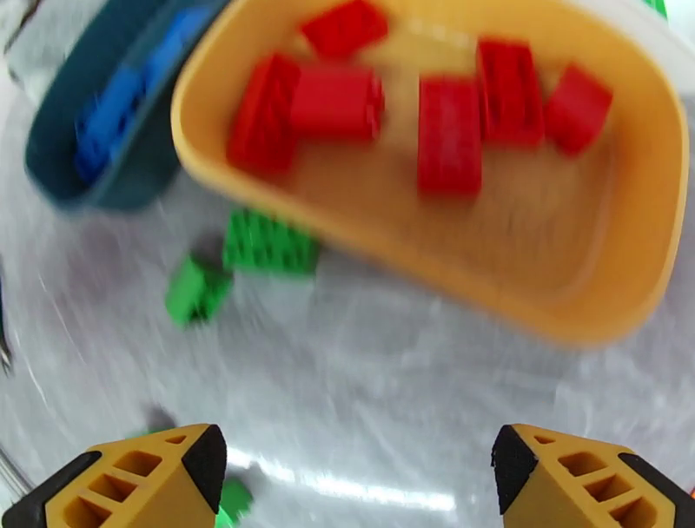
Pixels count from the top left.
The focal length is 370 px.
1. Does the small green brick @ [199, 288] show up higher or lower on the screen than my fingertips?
higher
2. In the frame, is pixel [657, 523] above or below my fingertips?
below
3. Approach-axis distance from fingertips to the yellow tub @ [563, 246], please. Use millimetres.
101
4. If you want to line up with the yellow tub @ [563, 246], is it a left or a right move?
right
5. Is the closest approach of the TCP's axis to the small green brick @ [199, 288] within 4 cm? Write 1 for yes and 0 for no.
0
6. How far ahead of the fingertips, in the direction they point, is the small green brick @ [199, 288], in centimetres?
9.3
